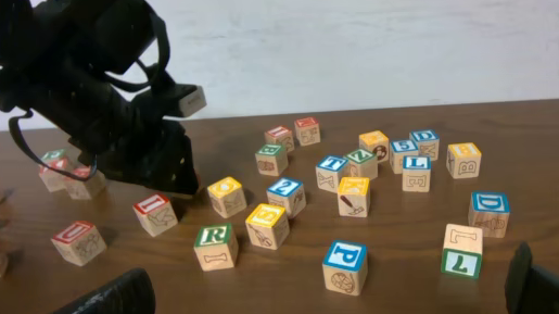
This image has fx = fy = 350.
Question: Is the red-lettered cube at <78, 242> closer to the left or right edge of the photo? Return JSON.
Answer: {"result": "left"}

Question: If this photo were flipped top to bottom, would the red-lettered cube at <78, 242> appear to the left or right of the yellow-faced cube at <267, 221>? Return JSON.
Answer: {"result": "left"}

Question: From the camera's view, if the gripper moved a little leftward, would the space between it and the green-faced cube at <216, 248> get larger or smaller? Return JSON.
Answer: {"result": "smaller"}

